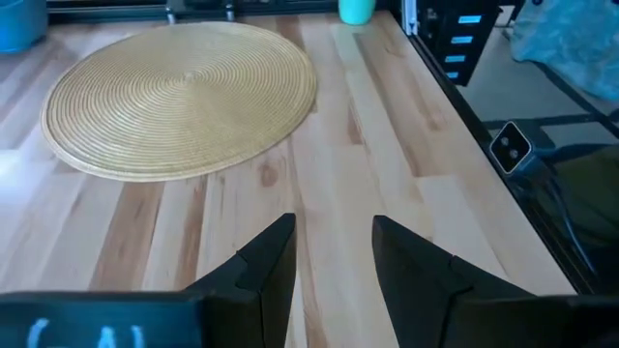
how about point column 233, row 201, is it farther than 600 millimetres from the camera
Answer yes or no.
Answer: No
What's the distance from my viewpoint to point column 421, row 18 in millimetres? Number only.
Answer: 581
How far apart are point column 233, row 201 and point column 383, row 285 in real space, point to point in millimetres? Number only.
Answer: 246
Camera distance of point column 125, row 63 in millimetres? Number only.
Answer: 484
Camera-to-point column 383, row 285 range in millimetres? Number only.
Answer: 95
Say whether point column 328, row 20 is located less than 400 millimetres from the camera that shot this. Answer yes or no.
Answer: No
